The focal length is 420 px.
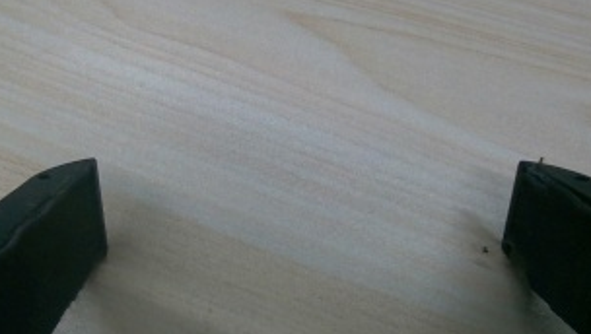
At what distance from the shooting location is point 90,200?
0.076 meters

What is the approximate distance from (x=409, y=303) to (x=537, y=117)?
0.216ft

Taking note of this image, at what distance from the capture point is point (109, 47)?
0.398 ft

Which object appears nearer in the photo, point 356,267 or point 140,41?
point 356,267

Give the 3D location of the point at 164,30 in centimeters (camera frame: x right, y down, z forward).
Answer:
(-4.0, -4.2, 12.5)

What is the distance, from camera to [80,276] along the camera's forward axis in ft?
0.242

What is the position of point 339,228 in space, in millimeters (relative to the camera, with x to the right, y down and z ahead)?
(10, 15, 105)

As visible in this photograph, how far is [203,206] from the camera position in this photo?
0.104 meters

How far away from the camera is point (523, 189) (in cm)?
8.4

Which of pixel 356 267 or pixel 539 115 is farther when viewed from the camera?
pixel 539 115

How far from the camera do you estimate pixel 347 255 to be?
10.2 centimetres

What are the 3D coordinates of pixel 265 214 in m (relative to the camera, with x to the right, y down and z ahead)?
(-0.008, 0.012, 0.105)

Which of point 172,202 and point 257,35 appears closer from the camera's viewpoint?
point 172,202

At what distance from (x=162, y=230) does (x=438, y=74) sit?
0.292 feet

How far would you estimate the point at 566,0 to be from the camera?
141mm

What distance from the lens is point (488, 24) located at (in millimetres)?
135

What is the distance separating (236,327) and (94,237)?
3.7 cm

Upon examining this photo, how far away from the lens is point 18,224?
5.9 centimetres

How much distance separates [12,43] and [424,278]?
0.435ft

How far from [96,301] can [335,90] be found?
8.2 centimetres
